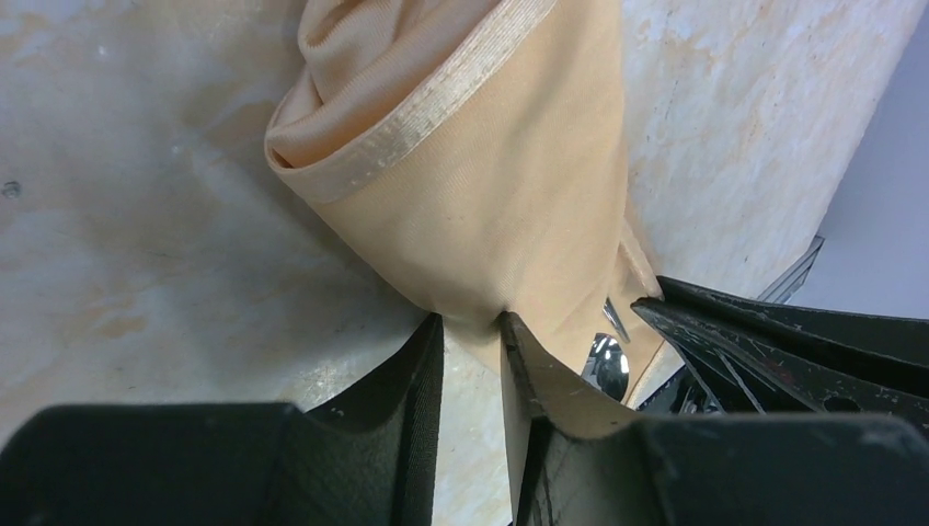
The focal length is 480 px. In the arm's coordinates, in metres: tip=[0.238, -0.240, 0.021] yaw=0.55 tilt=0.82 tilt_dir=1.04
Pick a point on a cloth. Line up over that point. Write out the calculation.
Cloth: pixel (446, 145)
Where the gripper would land: (472, 324)
Offset right in the picture ≈ -0.023 m
Offset up in the picture ≈ 0.064 m
Picture right, in the arm's axes = (cos(yaw), sin(yaw)) = (cos(0.55), sin(0.55)) = (0.853, 0.523)
Picture up, in the arm's axes = (-sin(yaw), cos(yaw)) = (-0.523, 0.853)
Move = offset right × picture right + offset up × picture up = -0.023 × (0.853, 0.523) + 0.064 × (-0.523, 0.853) = (-0.053, 0.043) m
New position = tip + move = (0.238, -0.240) + (-0.053, 0.043) = (0.185, -0.197) m
Distance to move = √((-0.053)² + 0.043²) = 0.068 m
Lined up before moving (within 0.02 m)? 0.068 ≥ 0.02, so no
